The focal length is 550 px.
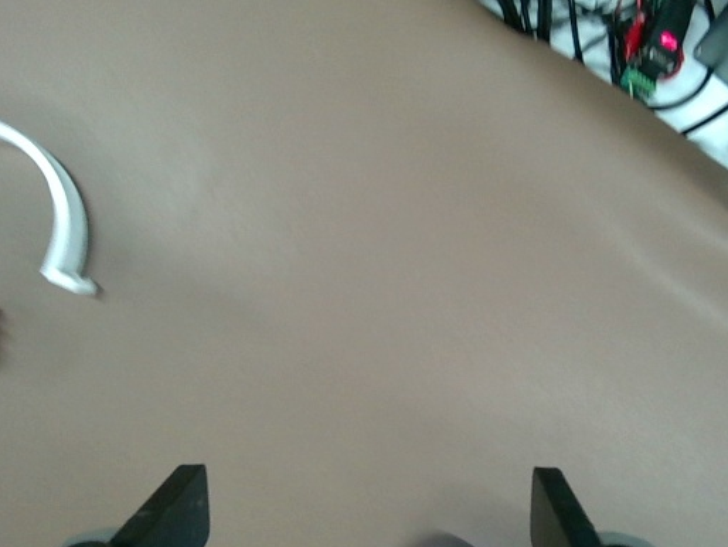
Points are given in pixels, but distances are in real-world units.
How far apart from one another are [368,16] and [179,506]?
420 mm

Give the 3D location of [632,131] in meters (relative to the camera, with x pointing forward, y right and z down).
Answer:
(0.450, 0.227, -0.121)

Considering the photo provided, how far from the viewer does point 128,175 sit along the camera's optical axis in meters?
0.44

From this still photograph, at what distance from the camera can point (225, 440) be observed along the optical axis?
0.43 metres

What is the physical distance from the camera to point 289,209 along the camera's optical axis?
0.44 meters

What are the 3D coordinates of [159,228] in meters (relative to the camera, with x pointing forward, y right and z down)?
(0.441, -0.159, -0.035)

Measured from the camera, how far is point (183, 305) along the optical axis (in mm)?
437

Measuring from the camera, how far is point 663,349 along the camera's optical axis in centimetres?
43.8

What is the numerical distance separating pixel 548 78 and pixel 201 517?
42.9 centimetres

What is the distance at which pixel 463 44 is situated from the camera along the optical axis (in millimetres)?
454

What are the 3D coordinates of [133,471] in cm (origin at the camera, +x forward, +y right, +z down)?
(42.8, -17.6, 15.2)

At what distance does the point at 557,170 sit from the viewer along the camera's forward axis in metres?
0.45

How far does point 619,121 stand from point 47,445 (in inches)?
20.68

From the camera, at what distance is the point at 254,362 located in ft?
1.43

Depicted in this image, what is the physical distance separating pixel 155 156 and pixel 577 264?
0.35 metres

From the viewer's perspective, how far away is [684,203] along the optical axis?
446 millimetres

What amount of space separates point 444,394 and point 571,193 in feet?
0.65

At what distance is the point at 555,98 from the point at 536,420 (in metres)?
0.27
